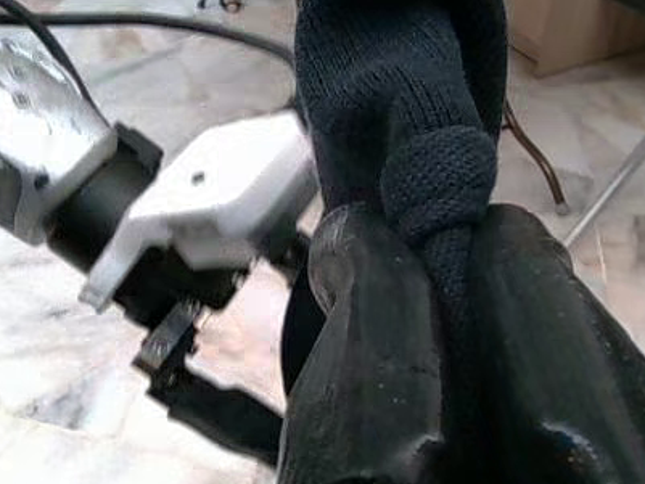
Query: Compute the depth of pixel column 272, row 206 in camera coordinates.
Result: 0.190 meters.
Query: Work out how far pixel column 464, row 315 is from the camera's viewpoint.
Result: 0.071 meters.
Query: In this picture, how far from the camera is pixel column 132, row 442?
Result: 1.005 meters.
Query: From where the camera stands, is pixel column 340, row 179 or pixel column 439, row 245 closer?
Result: Pixel column 439, row 245.
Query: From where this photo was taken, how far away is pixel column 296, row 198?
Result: 0.194 meters.
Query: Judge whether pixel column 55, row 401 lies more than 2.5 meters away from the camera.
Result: No.
